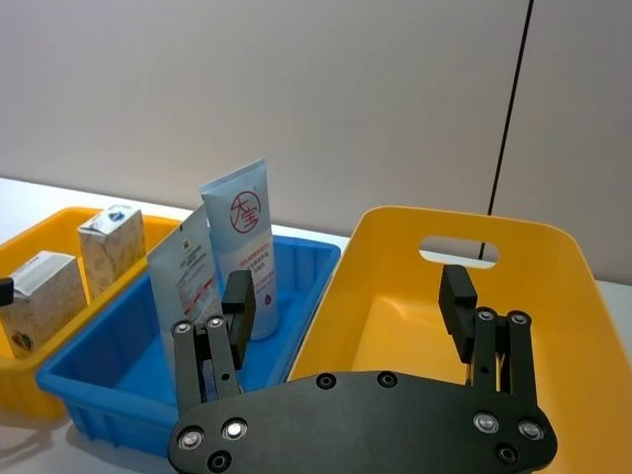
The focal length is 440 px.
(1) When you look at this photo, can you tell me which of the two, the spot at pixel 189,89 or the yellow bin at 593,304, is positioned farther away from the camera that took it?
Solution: The spot at pixel 189,89.
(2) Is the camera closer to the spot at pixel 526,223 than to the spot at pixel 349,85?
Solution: Yes.
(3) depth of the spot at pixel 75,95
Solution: 64.4cm.
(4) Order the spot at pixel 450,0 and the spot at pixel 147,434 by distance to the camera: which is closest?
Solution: The spot at pixel 147,434.
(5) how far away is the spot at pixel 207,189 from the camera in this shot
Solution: 34.3cm.
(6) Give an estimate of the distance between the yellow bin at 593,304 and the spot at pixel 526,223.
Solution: 9.9cm.
